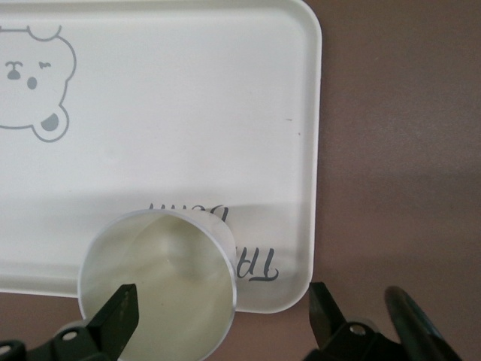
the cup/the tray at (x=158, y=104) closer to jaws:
the cup
